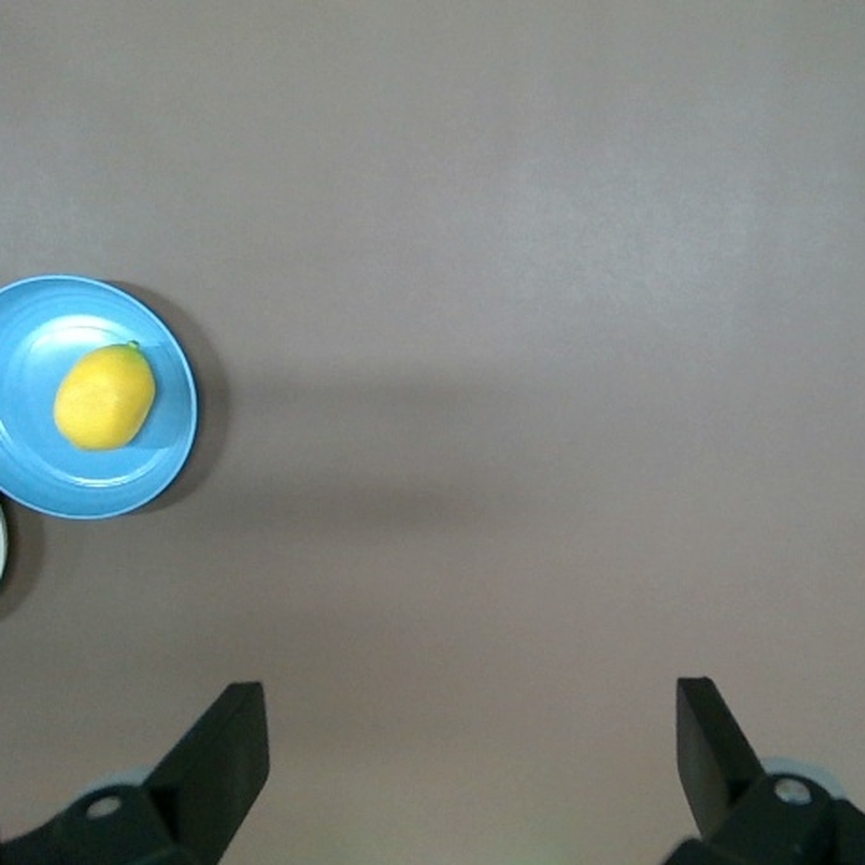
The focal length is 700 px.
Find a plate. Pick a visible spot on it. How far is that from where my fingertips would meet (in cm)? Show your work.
Where the fingertips would meet: at (473, 689), depth: about 16.4 cm
Plate: at (20, 341), depth: about 56.3 cm
Ahead = object depth - fingertip depth = 56.3 - 16.4 = 39.9 cm
Right of the fingertips: about -39.6 cm
Down from the fingertips: about -13.6 cm
Total distance = sqrt(ahead^2 + right^2 + down^2) = sqrt(39.9^2 + (-39.6)^2 + (-13.6)^2) = 57.8 cm
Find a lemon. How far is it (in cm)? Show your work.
Location: (105, 397)
Opposite edges: (104, 346), (104, 449)
Span in pixels = 449 - 346 = 103 px
Physical span: about 8.0 cm
Depth = focal length * physical span / span in pixels = 700 * 8.0 / 103 = 54.4 cm
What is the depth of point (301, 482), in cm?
60.3
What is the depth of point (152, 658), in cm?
63.0
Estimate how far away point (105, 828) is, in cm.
9.8
